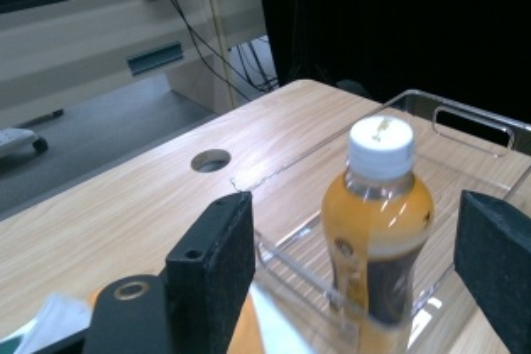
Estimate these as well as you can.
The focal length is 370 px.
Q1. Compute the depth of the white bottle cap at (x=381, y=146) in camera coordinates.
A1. 0.16 metres

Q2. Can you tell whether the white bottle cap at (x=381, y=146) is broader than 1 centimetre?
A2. Yes

